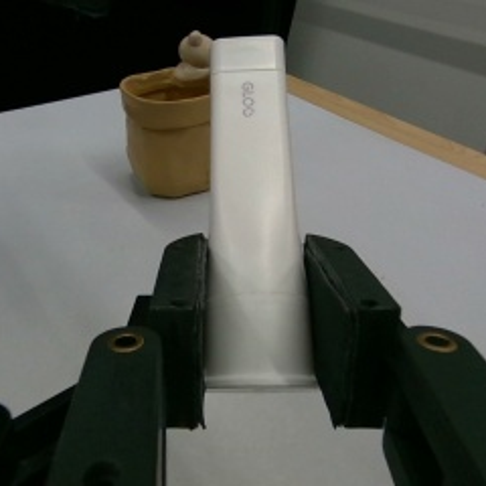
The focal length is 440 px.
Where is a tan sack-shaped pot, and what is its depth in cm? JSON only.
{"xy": [160, 122], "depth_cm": 29.1}
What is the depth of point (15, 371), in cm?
21.0
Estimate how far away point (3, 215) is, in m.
0.31
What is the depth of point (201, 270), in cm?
7.6
